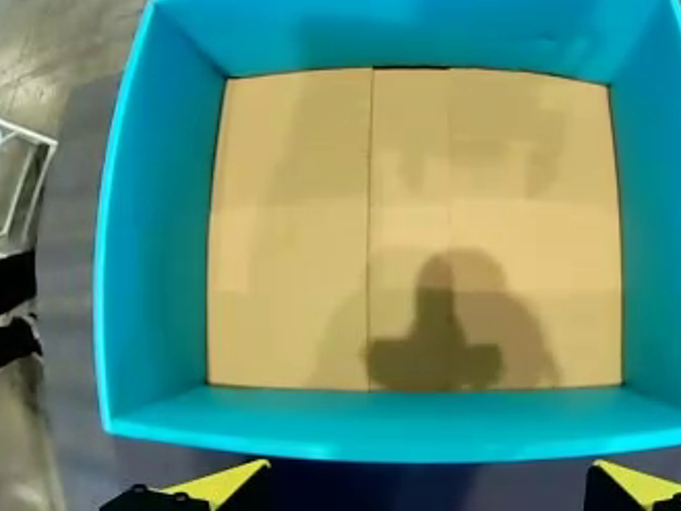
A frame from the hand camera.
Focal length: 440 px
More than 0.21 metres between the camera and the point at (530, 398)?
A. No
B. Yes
B. Yes
